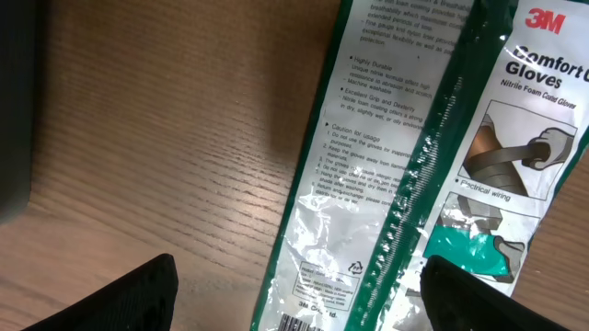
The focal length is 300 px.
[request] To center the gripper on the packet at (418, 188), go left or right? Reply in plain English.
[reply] With the gripper as reference, the packet at (418, 188) sits to the right.
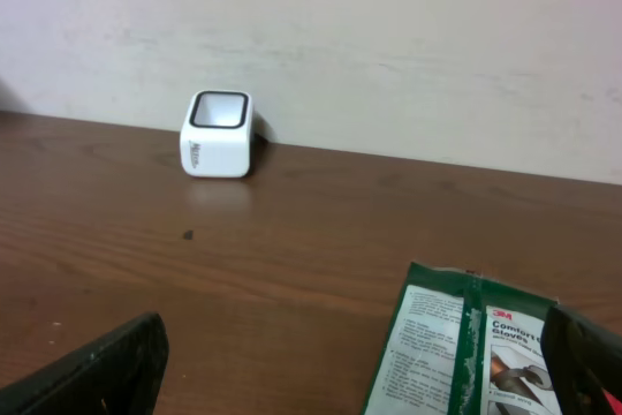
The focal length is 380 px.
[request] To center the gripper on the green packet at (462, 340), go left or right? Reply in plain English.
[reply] With the gripper as reference, the green packet at (462, 340) sits to the right.
